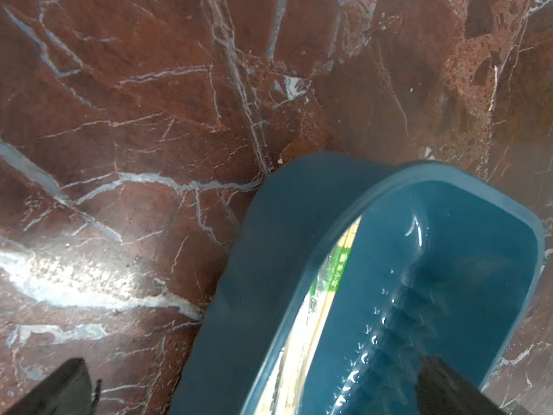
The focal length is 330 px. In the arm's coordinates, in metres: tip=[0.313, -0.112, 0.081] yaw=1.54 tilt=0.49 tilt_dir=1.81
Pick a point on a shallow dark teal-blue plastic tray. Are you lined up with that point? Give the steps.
Shallow dark teal-blue plastic tray: at (446, 260)
Where the gripper would land: (182, 254)
Gap right in the image ≈ 0.163 m
Gap up in the image ≈ -0.035 m
Image right, in the arm's axes = (cos(yaw), sin(yaw)) = (cos(1.54), sin(1.54)) = (0.031, 1.000)
Image up, in the arm's axes = (-sin(yaw), cos(yaw)) = (-1.000, 0.031)
Move = gap right × image right + gap up × image up = 0.163 × (0.031, 1.000) + (-0.035) × (-1.000, 0.031) = (0.040, 0.162) m
Goal = tip + move = (0.313, -0.112) + (0.040, 0.162) = (0.353, 0.050) m
Length of the move = √(0.040² + 0.162²) = 0.167 m
Lined up (within 0.02 m)? 0.167 ≥ 0.02, so no
